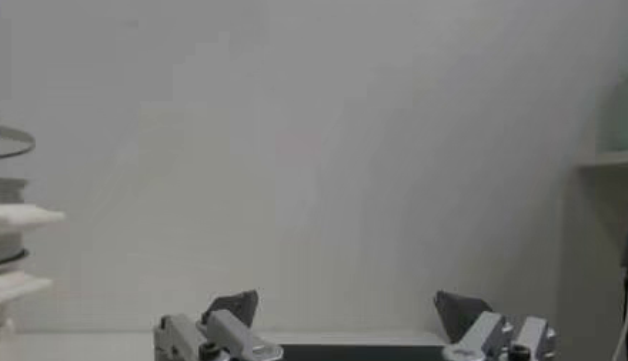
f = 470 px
How far from the camera would you say the surface at [436, 67] is? Answer in centimeters. Roughly is fine. Say it as you would aloud. seventy-seven centimetres
Can you tell if the surface at [306, 46] is more than 30 centimetres away from the camera? Return a boolean. true
Distance, the surface at [197, 14] to the surface at [436, 67]? Answer in centimeters. Roughly is fine. Say it as you would aloud. thirty-nine centimetres
